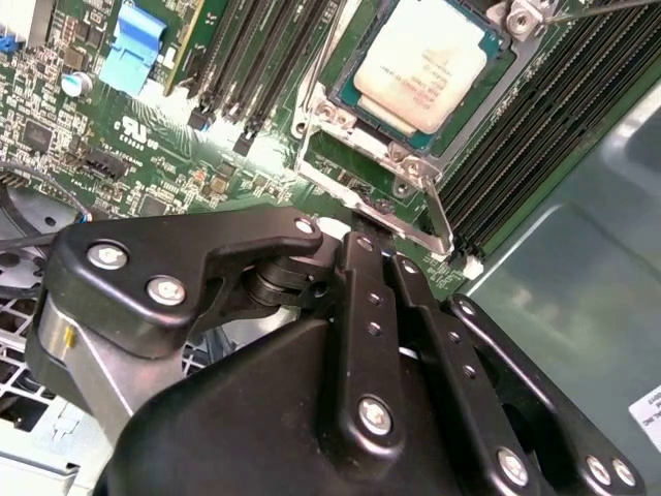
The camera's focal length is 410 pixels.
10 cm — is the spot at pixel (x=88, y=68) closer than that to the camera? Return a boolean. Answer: False
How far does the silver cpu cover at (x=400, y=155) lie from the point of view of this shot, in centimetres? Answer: 18.7 cm.
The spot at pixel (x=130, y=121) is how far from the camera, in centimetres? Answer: 18.3 cm.
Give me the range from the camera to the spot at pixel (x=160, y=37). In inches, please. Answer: 6.4 in.
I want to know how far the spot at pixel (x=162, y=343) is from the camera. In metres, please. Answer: 0.068 m.
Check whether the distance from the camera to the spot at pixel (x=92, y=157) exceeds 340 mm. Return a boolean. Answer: False
